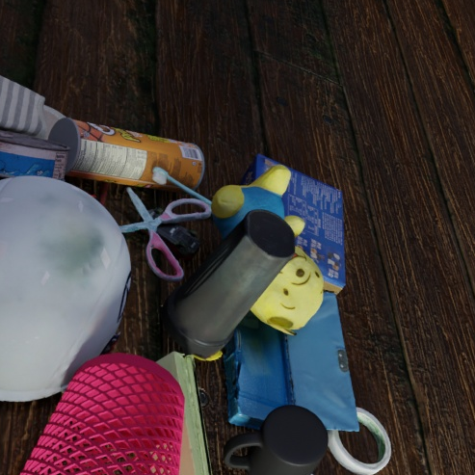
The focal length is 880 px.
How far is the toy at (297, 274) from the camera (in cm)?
116.3
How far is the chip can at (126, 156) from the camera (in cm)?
121.1
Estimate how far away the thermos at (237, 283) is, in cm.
106.5
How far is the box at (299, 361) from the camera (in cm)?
117.5
